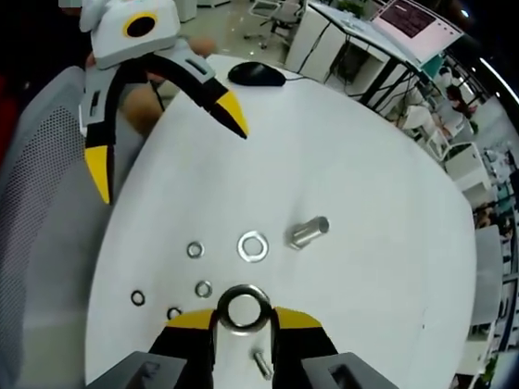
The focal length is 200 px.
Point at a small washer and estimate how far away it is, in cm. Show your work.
Location: (250, 235)
Edge pixels: (237, 246), (268, 246)
Apparent span = 268 - 237 = 31 px
True span ≈ 3.6 cm
Distance from the camera = focal length * true span / apparent span = 200 * 3.6 / 31 = 23.2 cm
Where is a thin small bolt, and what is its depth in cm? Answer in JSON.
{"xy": [259, 356], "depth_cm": 18.0}
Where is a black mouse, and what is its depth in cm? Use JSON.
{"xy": [248, 73], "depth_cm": 27.8}
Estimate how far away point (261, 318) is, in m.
0.125
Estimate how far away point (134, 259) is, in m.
0.206
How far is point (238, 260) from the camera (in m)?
0.221
